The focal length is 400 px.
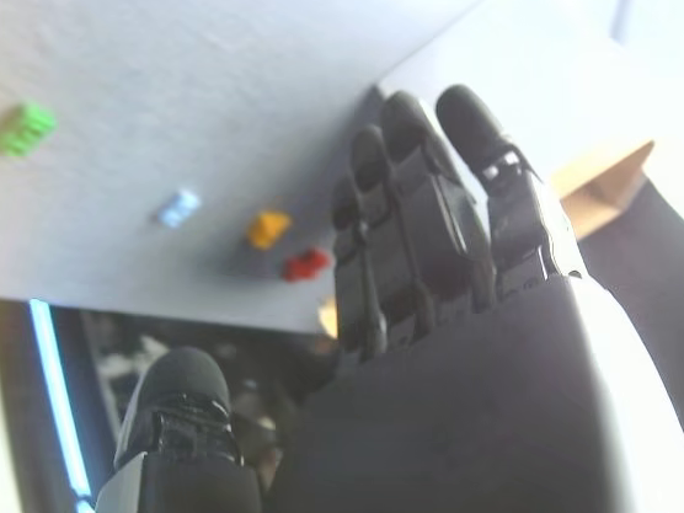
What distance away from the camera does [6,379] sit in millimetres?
532

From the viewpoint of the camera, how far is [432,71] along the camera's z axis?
314 mm

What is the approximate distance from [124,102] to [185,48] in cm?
5.1

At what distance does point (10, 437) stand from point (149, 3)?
525mm

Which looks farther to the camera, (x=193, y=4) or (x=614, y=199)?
(x=614, y=199)

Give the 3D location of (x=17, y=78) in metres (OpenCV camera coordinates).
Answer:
(-0.171, -0.094, 0.231)

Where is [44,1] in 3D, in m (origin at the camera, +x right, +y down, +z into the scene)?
(-0.141, -0.122, 0.208)

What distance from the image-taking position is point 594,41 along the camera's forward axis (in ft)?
0.879

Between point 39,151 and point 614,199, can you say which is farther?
point 614,199

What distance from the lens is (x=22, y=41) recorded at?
0.713ft

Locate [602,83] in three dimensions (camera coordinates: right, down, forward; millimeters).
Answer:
(173, -116, 258)

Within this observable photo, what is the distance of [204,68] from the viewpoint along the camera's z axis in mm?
270

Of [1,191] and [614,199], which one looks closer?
[1,191]

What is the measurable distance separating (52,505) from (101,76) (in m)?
0.502

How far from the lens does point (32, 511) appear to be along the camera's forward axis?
468 mm

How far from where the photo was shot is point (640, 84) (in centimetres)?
24.8

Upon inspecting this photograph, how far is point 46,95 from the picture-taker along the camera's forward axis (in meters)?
0.244

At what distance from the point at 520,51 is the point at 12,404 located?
2.192 feet

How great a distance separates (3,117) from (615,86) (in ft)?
1.214

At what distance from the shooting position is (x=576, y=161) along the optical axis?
0.253 m

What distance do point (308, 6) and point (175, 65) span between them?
0.293 ft
